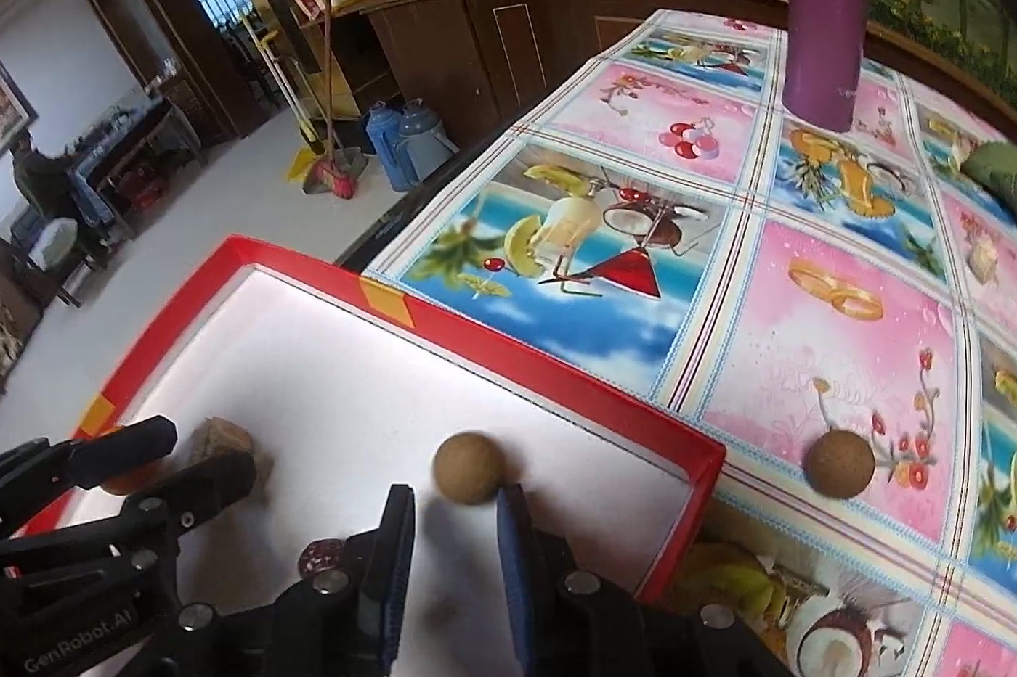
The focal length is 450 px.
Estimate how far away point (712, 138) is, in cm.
21.4
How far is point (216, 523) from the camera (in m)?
0.16
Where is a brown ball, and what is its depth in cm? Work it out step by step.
Location: (469, 469)
Opposite edges: (440, 494), (500, 445)
Span in pixels = √((500 − 440)² + (494 − 445)²) = 77 px
Real span ≈ 2.2 cm
Depth = focal length × real span / span in pixels = 450 × 2.2 / 77 = 12.9 cm
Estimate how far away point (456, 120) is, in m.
1.36
